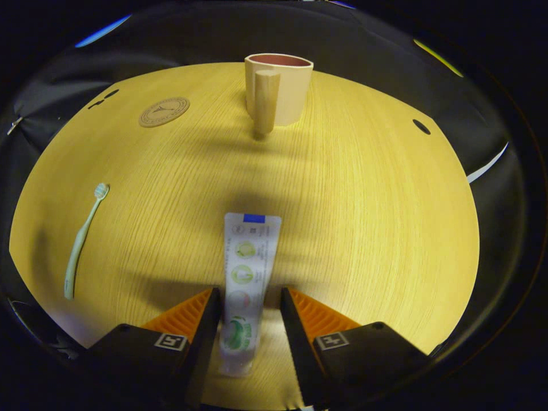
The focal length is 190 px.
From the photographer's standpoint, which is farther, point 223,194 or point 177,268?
point 223,194

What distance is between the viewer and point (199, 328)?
74mm

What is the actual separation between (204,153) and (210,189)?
0.181 ft

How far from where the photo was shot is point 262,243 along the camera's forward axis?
5.86 inches

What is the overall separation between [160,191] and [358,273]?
8.61 inches

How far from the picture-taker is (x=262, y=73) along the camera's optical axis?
12.0cm

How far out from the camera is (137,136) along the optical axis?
0.193 m

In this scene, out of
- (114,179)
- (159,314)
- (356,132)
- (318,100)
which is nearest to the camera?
(159,314)

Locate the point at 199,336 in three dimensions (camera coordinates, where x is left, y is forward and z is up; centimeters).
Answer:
(3.6, 6.7, -7.9)

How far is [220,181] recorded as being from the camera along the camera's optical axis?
175 mm

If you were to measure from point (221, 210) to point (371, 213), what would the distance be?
0.510 ft

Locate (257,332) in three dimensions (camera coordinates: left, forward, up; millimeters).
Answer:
(9, 114, -115)

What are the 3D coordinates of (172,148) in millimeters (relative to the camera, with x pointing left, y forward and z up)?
(120, 188, 81)

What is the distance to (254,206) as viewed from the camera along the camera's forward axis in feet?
0.548

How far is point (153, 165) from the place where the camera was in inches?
6.89

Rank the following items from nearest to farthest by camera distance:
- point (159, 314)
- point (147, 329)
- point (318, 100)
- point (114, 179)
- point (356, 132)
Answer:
point (147, 329)
point (159, 314)
point (114, 179)
point (356, 132)
point (318, 100)

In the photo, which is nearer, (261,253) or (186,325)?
(186,325)

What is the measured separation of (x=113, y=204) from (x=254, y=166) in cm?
17.0

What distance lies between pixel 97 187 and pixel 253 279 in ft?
0.696

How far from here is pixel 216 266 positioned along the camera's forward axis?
14.0cm

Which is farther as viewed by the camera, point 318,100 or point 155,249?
point 318,100

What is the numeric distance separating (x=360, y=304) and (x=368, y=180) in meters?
0.154

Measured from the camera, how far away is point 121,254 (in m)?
0.128
